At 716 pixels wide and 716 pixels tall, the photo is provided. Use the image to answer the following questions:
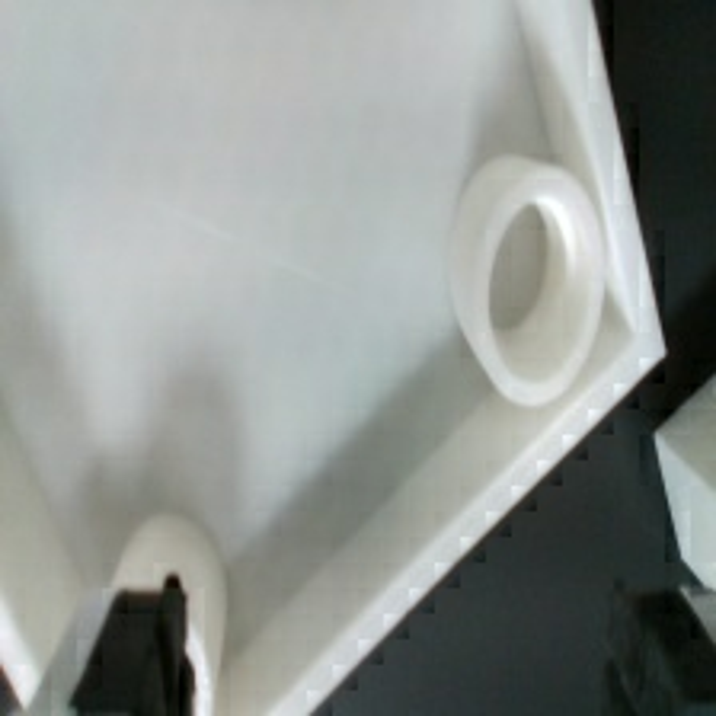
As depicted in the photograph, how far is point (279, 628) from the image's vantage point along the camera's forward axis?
153mm

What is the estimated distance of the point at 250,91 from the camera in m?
0.133

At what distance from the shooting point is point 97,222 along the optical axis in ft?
0.438

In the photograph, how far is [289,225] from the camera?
0.456 ft

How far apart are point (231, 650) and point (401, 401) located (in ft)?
0.228

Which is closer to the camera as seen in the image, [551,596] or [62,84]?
[62,84]

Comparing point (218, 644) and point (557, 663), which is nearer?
point (218, 644)

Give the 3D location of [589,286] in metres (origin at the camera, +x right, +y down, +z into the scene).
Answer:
(0.055, -0.009, 0.124)

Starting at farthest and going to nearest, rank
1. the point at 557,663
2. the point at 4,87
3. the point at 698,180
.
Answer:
1. the point at 557,663
2. the point at 698,180
3. the point at 4,87

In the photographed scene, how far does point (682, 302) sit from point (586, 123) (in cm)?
6.8

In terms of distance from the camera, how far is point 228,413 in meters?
0.146

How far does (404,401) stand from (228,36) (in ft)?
0.243

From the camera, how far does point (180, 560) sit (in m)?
0.141

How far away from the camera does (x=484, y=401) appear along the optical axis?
152 millimetres

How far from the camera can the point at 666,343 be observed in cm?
16.2

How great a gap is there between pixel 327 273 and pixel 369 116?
2.7 centimetres

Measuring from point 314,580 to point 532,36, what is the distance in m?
0.107

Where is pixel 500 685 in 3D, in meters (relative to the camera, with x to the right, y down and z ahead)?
(0.047, 0.065, 0.174)

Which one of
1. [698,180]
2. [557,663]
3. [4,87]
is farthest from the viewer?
[557,663]

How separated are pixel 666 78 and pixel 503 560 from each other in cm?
9.7

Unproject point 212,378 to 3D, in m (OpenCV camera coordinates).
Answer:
(-0.043, 0.004, 0.144)

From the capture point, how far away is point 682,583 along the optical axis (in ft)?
0.580

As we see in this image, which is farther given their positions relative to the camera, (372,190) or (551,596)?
(551,596)
